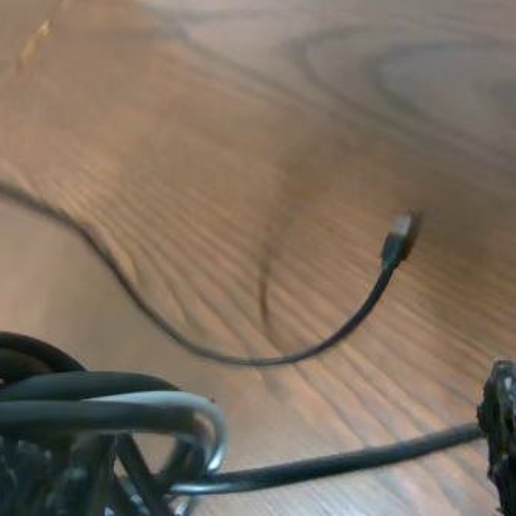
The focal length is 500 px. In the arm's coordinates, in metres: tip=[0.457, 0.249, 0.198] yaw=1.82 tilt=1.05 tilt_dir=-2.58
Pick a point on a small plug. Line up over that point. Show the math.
Small plug: at (401, 237)
Going straight down, the gripper lands at: (481, 493)
Gap right in the picture ≈ -0.020 m
Gap up in the picture ≈ 0.149 m
Picture right, in the arm's axes = (cos(yaw), sin(yaw)) = (cos(1.82), sin(1.82)) = (-0.247, 0.969)
Picture up, in the arm's axes = (-sin(yaw), cos(yaw)) = (-0.969, -0.247)
Move = gap right · picture right + gap up · picture up = -0.020 · (-0.247, 0.969) + 0.149 · (-0.969, -0.247) = (-0.139, -0.056) m
New position = tip + move = (0.457, 0.249) + (-0.139, -0.056) = (0.318, 0.193) m
Length of the move = √((-0.139)² + (-0.056)²) = 0.150 m
Lined up already (within 0.02 m)? 0.150 ≥ 0.02, so no
